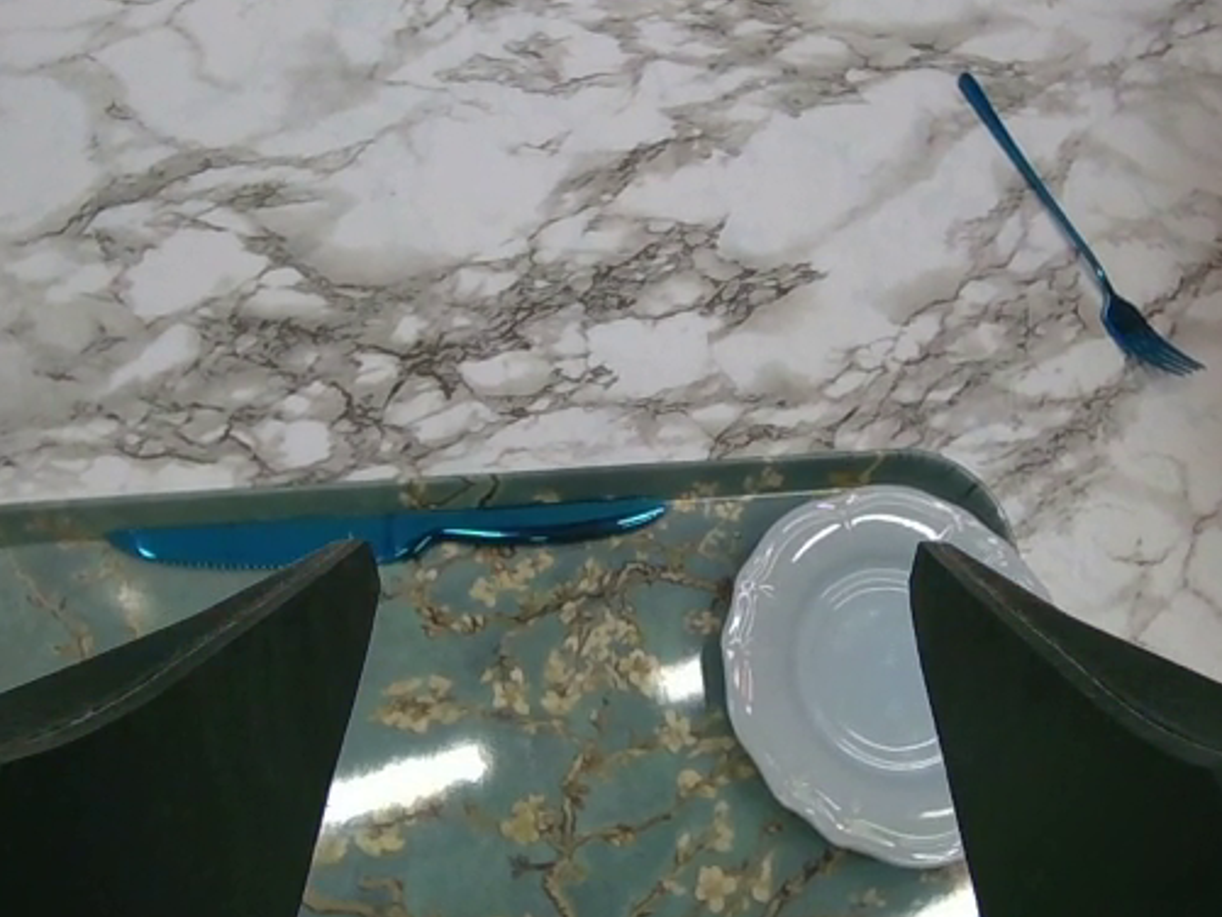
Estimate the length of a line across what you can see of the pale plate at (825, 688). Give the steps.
Real size ≈ 14.3 cm
Edge pixels: (814, 825), (919, 493)
Size in pixels = sqrt((919 - 814)^2 + (825 - 493)^2) = 348 px
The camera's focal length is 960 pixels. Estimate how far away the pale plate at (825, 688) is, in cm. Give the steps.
Distance from the camera = focal length * real size / size in pixels = 960 * 14.3 / 348 = 39.4 cm
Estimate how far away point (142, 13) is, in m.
0.468
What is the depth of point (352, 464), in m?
0.399
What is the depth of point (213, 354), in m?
0.406
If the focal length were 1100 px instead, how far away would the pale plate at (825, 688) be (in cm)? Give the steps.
Distance from the camera = focal length * real size / size in pixels = 1100 * 14.3 / 348 = 45.2 cm
